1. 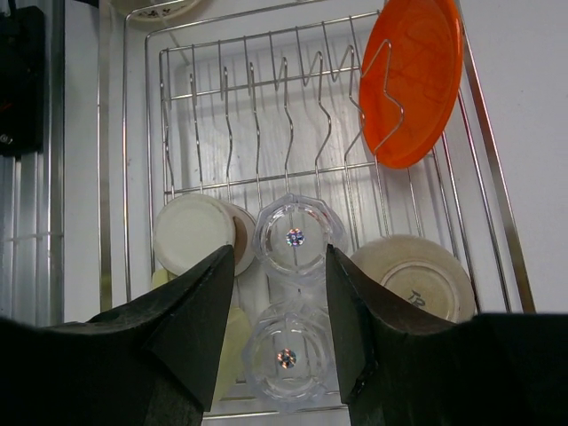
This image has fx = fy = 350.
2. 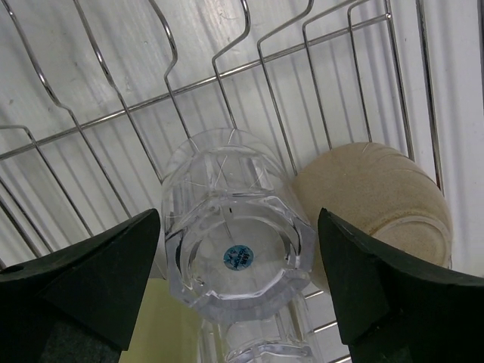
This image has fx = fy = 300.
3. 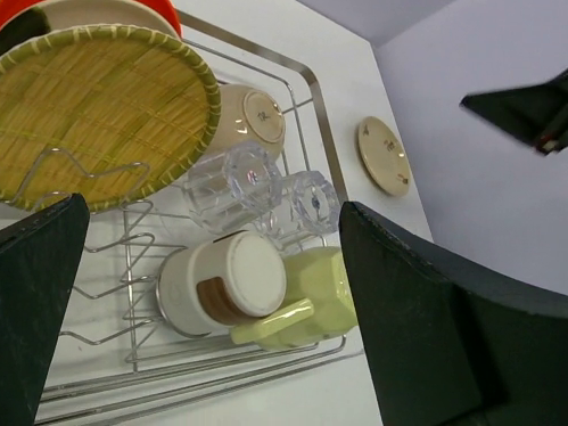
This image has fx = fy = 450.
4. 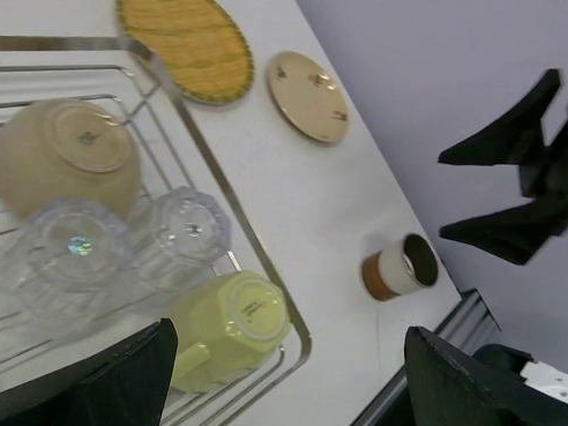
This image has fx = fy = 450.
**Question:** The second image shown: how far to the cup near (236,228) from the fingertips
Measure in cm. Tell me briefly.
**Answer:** roughly 2.6 centimeters

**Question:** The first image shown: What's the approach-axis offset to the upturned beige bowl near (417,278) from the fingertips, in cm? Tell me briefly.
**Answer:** Close to 4.8 centimeters.

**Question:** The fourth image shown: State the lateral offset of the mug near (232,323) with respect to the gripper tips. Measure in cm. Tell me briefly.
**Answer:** Roughly 4.7 centimeters to the left for the mug near (232,323).

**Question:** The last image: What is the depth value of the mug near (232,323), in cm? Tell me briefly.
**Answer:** It's 31.3 centimeters away.

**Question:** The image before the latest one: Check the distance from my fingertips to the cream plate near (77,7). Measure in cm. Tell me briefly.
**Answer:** It measures 20.9 centimeters.

